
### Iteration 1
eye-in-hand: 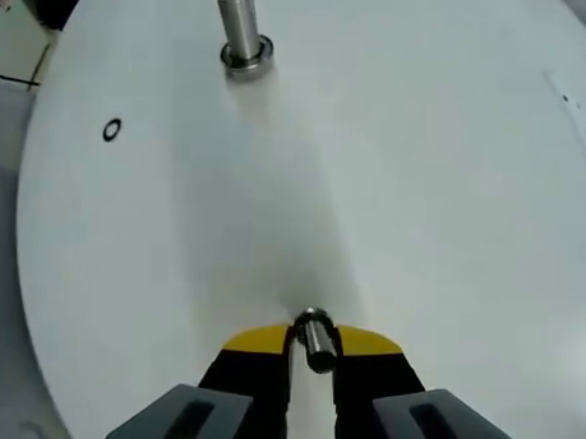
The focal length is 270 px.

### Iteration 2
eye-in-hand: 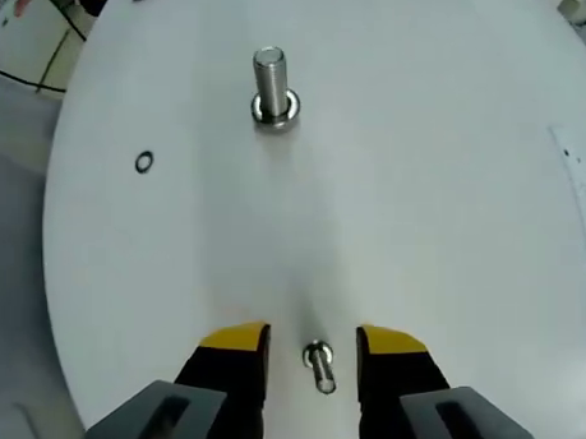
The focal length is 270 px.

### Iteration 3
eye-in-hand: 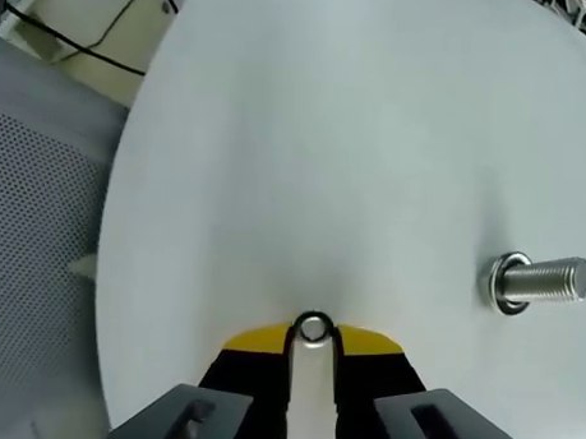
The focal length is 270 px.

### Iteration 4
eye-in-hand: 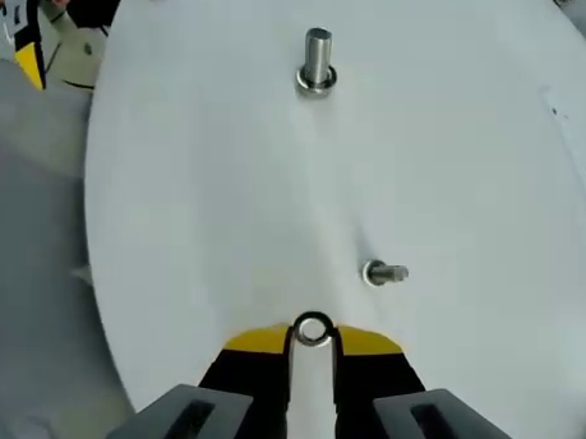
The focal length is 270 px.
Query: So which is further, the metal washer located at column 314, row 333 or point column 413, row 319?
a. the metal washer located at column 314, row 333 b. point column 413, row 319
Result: b. point column 413, row 319
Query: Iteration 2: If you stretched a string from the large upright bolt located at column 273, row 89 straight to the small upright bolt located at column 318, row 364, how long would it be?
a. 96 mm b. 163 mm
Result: b. 163 mm
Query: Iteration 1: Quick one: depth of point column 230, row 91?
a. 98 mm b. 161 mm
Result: b. 161 mm
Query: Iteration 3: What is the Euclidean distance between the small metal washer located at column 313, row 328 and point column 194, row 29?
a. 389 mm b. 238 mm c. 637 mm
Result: b. 238 mm
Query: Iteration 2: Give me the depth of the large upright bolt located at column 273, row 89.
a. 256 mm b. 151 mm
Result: b. 151 mm
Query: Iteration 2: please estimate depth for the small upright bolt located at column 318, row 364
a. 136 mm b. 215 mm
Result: a. 136 mm
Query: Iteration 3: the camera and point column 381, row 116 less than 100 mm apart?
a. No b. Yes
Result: a. No
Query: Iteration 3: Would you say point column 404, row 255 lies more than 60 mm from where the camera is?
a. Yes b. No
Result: a. Yes
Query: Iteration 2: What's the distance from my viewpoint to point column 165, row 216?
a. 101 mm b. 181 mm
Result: b. 181 mm
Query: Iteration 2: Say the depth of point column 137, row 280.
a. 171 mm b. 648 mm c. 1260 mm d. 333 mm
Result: a. 171 mm
